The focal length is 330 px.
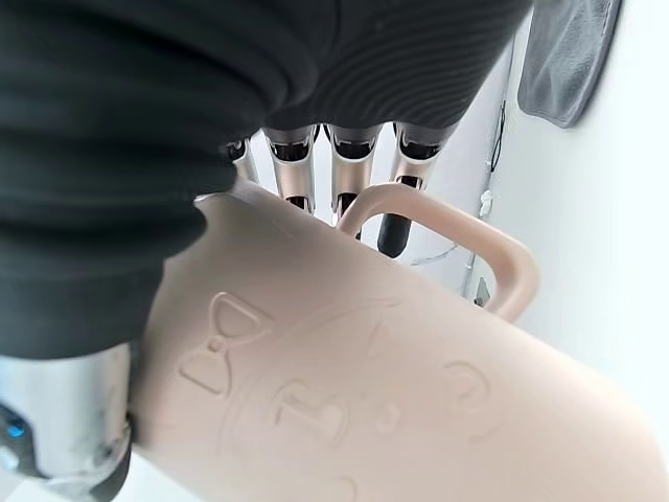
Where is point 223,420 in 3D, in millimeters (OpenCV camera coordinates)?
(-21, 33, 72)

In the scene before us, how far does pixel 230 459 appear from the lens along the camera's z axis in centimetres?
7.2

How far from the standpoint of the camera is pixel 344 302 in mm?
79

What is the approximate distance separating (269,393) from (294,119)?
0.212 ft

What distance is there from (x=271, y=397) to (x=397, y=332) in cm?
3.2

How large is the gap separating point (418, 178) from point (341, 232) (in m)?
0.069

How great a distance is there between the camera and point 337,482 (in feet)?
0.231

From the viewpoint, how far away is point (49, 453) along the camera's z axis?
2.59 inches

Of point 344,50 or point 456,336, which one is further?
point 456,336

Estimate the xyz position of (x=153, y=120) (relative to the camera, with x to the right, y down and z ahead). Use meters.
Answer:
(-0.024, -0.022, 0.048)

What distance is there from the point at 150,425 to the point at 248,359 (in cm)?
2.7

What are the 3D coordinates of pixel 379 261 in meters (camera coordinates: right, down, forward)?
(0.016, -0.002, 0.084)

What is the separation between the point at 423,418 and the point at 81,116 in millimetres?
80

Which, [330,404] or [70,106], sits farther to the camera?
[330,404]

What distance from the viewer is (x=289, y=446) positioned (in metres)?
0.070

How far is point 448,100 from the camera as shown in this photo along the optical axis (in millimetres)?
78

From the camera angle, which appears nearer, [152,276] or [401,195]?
[152,276]

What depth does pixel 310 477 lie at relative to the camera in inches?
2.78

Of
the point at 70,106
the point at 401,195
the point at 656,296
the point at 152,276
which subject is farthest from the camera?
the point at 656,296

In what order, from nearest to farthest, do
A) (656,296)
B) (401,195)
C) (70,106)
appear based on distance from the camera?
(70,106) → (401,195) → (656,296)

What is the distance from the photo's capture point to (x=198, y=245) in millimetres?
81

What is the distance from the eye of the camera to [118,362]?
0.067 m

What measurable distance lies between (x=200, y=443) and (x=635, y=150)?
335 millimetres
